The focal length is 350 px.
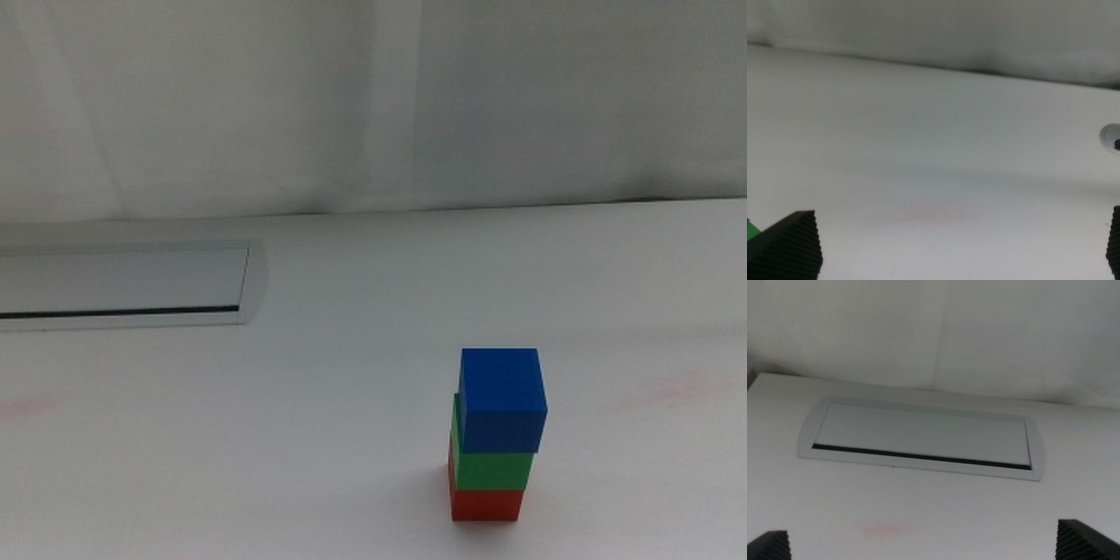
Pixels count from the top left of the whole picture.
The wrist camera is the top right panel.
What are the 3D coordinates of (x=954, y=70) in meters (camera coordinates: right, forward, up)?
(0.036, 0.615, 0.121)

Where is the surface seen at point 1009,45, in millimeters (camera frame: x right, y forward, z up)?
(122, 561, 152)

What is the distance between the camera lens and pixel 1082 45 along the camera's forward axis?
55.3 cm

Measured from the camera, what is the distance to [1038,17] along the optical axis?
516 mm

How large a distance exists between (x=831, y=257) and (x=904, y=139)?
190 millimetres

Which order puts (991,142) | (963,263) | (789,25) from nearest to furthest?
(963,263), (991,142), (789,25)

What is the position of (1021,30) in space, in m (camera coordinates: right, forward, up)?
(0.135, 0.537, 0.168)

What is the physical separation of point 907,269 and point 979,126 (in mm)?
238

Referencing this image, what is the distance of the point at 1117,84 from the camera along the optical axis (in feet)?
2.04

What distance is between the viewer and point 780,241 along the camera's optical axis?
0.326 ft

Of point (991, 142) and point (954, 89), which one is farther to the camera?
point (954, 89)

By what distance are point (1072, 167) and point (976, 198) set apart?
152 millimetres

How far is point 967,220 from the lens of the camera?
45.5 cm

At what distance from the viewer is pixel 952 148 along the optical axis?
0.52m

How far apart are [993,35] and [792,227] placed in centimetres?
49.9

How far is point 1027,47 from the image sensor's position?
56.3cm

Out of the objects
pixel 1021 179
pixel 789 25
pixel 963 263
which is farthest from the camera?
pixel 789 25

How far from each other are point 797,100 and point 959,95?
25.9 centimetres

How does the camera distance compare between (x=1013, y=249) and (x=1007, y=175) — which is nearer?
(x=1013, y=249)

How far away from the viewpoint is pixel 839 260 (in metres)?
0.43

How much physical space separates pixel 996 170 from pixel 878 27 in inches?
11.19

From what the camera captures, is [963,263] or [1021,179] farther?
[1021,179]

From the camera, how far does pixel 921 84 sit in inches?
23.34
